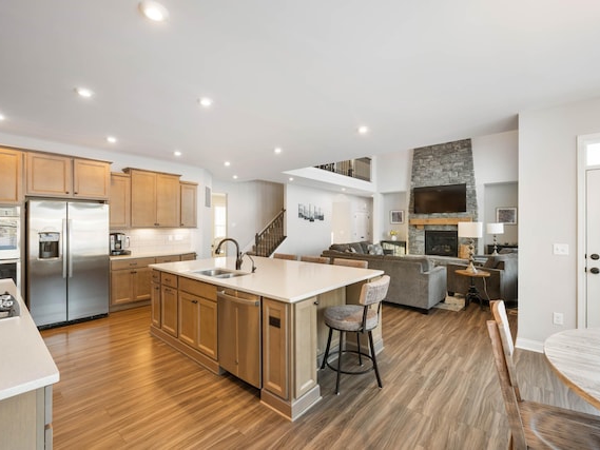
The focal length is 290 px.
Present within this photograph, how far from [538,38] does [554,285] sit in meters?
2.60

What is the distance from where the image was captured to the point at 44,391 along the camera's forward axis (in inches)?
39.0

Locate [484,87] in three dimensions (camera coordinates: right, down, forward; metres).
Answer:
(1.73, -1.29, 2.78)

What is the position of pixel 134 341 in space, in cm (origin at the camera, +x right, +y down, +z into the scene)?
(-205, 144, 347)

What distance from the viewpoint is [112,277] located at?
4518mm

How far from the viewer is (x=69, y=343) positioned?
3.40 m

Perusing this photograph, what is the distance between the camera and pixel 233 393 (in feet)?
8.08

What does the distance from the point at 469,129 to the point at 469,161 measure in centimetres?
610

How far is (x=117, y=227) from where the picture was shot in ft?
15.7

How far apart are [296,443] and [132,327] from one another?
10.2ft

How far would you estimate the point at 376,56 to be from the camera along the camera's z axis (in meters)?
2.23

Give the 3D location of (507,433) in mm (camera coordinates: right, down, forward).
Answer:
(1436, 1449, 2062)

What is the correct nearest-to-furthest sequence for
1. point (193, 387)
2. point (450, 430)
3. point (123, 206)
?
point (450, 430), point (193, 387), point (123, 206)

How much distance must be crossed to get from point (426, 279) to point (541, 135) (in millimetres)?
2419

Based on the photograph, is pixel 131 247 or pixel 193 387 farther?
pixel 131 247

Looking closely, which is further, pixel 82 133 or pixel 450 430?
pixel 82 133

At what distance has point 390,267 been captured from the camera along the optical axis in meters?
5.12

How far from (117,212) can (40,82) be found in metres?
2.68

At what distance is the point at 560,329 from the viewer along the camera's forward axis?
10.8ft

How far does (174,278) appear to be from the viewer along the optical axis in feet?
10.6

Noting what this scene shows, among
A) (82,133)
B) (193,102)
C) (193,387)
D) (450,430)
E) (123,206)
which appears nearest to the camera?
(450,430)

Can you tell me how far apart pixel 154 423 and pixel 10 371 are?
1452 mm

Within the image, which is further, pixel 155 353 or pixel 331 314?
pixel 155 353
